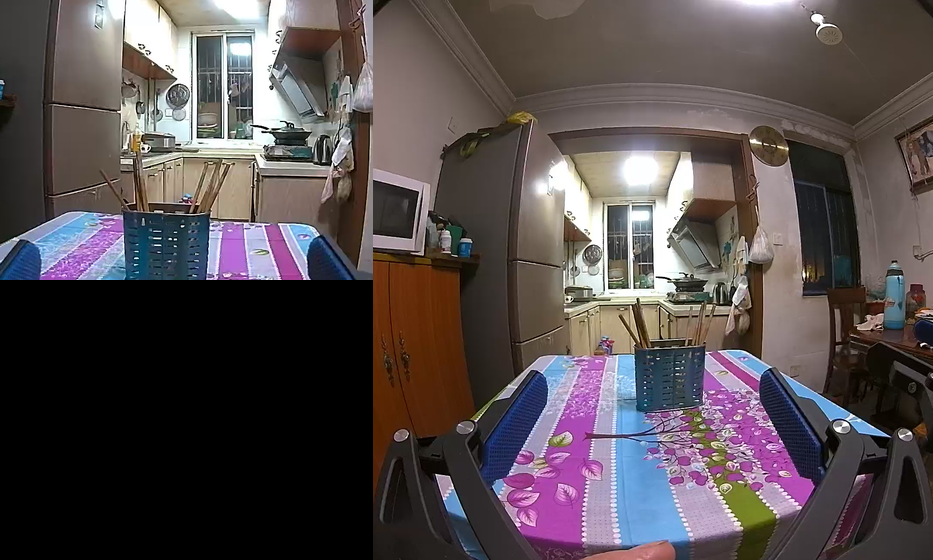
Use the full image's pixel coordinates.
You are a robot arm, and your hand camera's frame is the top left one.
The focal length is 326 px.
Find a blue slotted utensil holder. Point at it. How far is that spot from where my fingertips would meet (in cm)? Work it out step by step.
Where the fingertips would meet: pixel (176, 241), depth ≈ 12.9 cm
Blue slotted utensil holder: pixel (165, 249), depth ≈ 51.9 cm
Ahead = object depth - fingertip depth = 51.9 - 12.9 = 39.0 cm
Right of the fingertips ≈ -1.5 cm
Down from the fingertips ≈ 12.5 cm
Distance = sqrt(ahead^2 + right^2 + down^2) = sqrt(39.0^2 + (-1.5)^2 + 12.5^2) = 41.0 cm
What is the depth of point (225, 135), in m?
3.927
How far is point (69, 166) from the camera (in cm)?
123.3
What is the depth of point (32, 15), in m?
1.157
